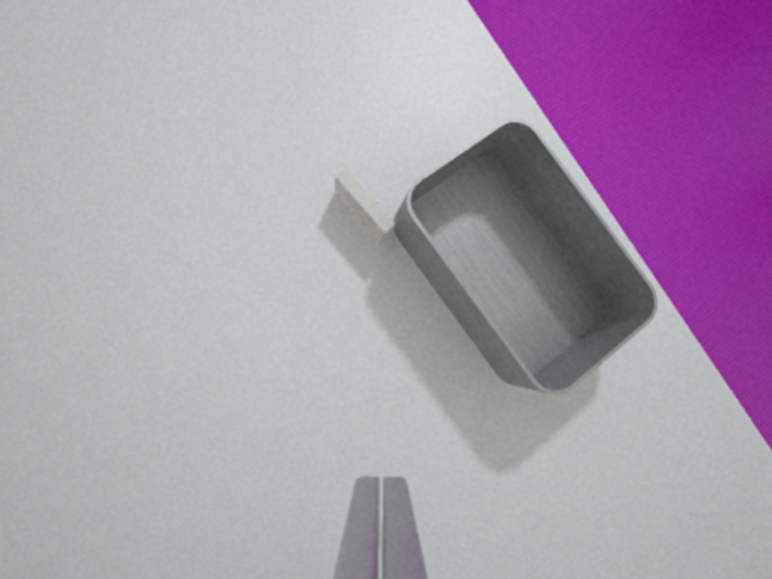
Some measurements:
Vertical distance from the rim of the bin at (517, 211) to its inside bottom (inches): 2.9 inches
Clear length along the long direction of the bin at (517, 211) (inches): 8.5 inches
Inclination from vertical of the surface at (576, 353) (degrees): 0 degrees
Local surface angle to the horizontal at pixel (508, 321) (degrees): 0 degrees
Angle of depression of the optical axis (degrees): 80 degrees
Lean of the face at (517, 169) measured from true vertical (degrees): 1 degree
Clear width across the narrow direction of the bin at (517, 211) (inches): 5.4 inches
